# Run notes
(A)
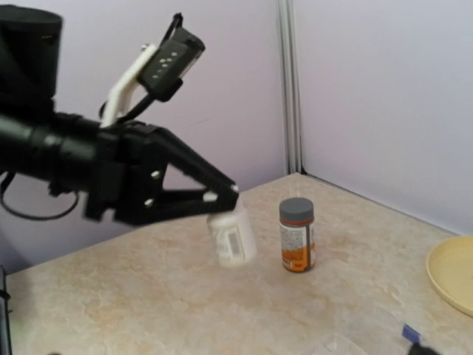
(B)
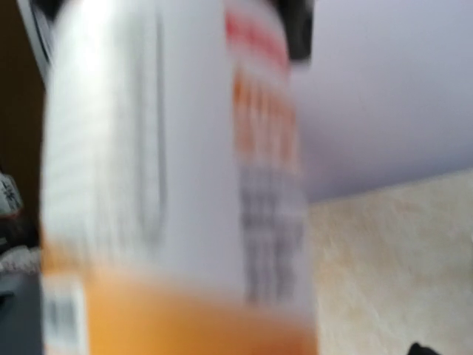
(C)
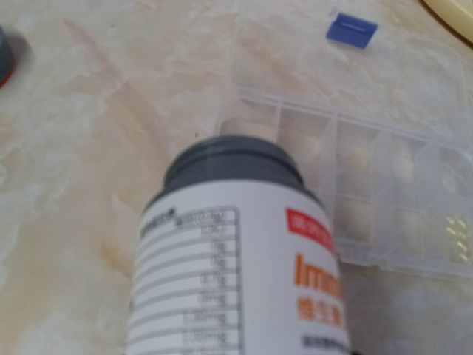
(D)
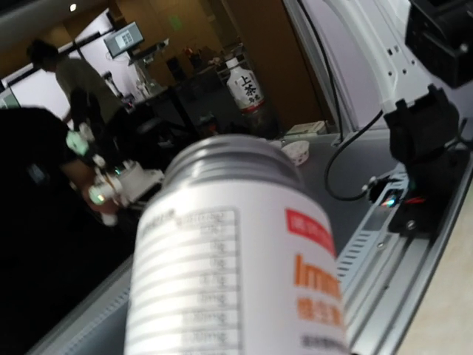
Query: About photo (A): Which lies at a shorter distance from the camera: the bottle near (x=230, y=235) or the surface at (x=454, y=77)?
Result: The bottle near (x=230, y=235).
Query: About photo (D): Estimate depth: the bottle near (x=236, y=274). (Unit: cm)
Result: Around 6.8 centimeters.
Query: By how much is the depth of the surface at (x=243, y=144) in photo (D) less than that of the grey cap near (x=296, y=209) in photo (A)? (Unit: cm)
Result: 44.6 centimeters.
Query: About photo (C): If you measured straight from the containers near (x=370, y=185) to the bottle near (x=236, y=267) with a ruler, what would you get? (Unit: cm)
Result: Around 12.2 centimeters.
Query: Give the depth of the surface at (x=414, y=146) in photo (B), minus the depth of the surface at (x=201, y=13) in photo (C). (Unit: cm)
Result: 48.8 centimeters.
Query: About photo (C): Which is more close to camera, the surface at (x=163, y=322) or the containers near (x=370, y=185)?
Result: The surface at (x=163, y=322).
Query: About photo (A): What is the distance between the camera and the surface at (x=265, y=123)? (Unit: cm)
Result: Around 93.5 centimeters.
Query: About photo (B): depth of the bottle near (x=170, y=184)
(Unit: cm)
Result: Around 5.0 centimeters.
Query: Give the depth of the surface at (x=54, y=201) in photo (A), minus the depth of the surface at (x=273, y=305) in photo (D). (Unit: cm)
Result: 62.4 centimeters.
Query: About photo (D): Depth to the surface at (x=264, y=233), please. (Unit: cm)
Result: Around 7.4 centimeters.
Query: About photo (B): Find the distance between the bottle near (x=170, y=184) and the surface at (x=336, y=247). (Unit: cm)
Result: Around 55.0 centimeters.
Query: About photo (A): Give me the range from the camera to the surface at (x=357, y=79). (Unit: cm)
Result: Around 75.5 centimeters.
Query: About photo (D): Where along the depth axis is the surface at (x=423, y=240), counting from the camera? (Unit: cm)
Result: Around 44.7 centimeters.
